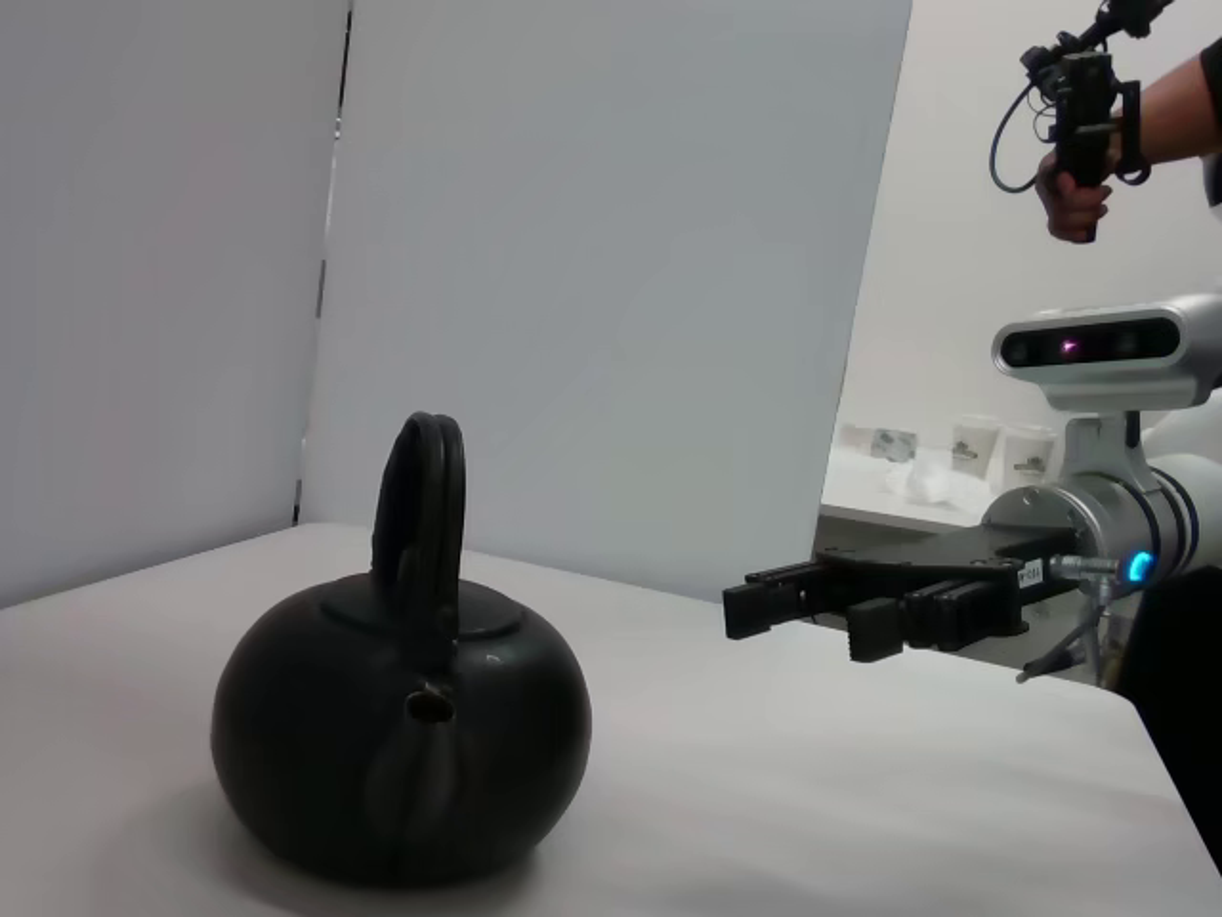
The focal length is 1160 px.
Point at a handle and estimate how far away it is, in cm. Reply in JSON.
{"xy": [422, 501], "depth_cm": 37.7}
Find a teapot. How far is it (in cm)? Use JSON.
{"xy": [371, 774], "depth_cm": 35.7}
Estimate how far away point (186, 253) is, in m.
0.73
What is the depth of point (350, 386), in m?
0.92
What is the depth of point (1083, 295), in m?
2.06
